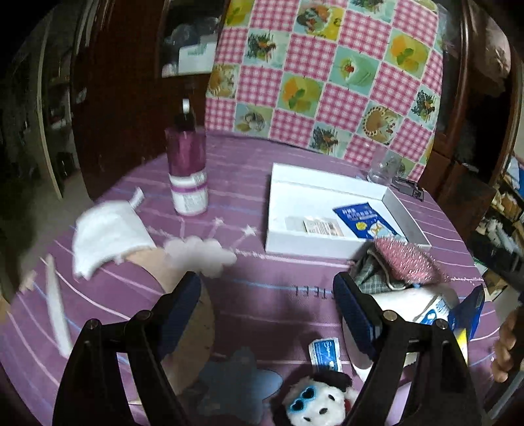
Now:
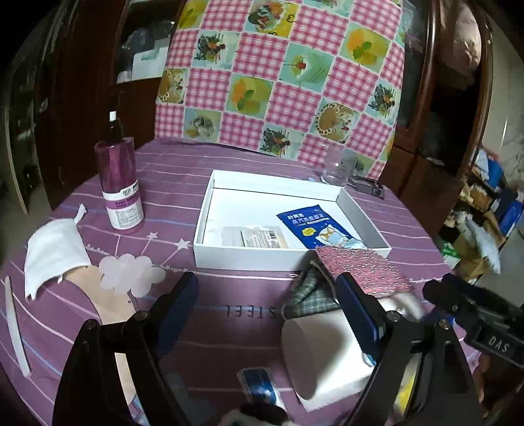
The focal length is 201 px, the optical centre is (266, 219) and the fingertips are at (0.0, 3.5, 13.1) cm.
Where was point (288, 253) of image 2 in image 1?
[349, 242]
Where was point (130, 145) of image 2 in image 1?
[202, 136]
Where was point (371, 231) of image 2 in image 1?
[414, 229]
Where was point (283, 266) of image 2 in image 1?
[343, 254]
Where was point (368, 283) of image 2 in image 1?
[416, 270]
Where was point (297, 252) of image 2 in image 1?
[357, 242]
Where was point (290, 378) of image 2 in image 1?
[348, 353]
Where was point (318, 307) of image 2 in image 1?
[375, 289]
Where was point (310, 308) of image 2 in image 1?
[369, 290]
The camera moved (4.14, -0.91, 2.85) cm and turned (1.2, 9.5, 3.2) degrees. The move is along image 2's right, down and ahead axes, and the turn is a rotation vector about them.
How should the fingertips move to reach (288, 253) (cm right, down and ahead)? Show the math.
In image 1: (349, 242)
Lens distortion: too large to triangulate
Estimated depth ≈ 22.3 cm
Right of the camera = (x - centre x) * depth / focal length = (288 - 266) * 22.3 / 201 = 2.4 cm
Down from the camera = (y - centre y) * depth / focal length = (253 - 219) * 22.3 / 201 = 3.8 cm
Offset = (right, down, depth) - fingertips = (2.4, 3.8, 22.3) - (0.0, 3.5, 13.1) = (2.4, 0.3, 9.2) cm
Is that point where the fingertips would close? no
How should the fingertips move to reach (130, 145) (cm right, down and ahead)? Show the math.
In image 1: (202, 136)
Lens distortion: too large to triangulate
Estimated depth ≈ 19.4 cm
Right of the camera ≈ -16.8 cm
Down from the camera ≈ -9.1 cm
Offset = (right, down, depth) - fingertips = (-16.8, -9.1, 19.4) - (0.0, 3.5, 13.1) = (-16.8, -12.6, 6.3) cm
Is that point where the fingertips would close? no
